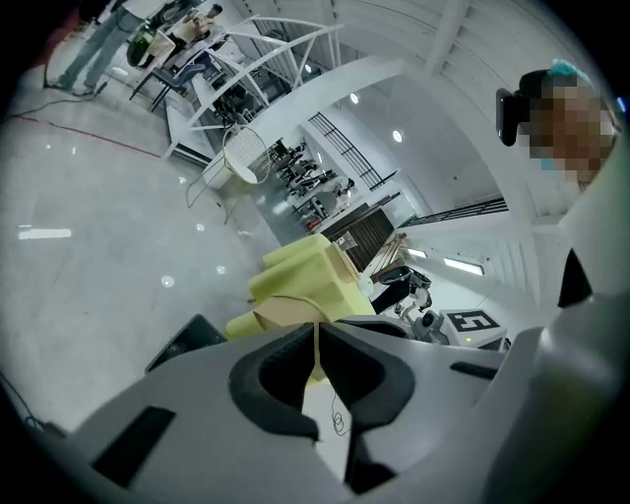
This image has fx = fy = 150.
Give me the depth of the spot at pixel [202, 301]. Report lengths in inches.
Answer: 28.0 inches
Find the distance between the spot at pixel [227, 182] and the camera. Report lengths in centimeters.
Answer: 144.7 centimeters
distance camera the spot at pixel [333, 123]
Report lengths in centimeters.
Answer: 595.1 centimeters
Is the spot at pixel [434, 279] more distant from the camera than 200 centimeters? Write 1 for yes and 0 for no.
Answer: 1
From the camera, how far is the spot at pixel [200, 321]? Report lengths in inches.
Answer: 15.4 inches
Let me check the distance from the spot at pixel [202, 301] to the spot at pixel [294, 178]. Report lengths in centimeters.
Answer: 419.0 centimeters
